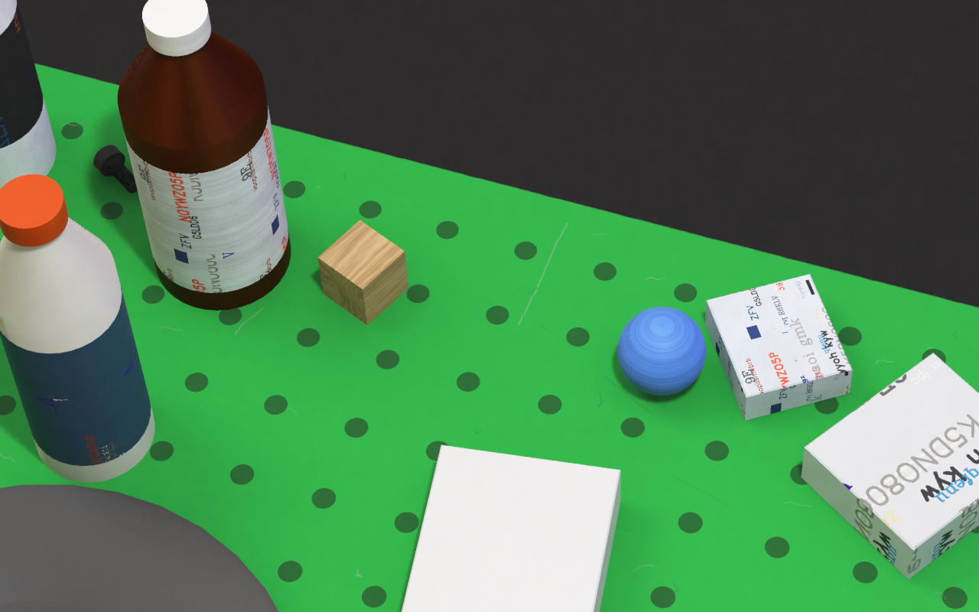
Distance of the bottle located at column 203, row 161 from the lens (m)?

About 1.27m.

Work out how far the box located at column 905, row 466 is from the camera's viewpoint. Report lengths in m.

About 1.26m.

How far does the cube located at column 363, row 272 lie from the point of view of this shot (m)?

About 1.34m.

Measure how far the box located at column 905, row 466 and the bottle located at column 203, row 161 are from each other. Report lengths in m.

About 0.36m.

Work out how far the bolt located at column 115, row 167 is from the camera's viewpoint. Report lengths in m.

About 1.41m.

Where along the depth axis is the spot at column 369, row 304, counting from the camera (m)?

About 1.34m.

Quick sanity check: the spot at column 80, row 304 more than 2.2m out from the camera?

No.

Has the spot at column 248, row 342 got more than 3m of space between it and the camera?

No.

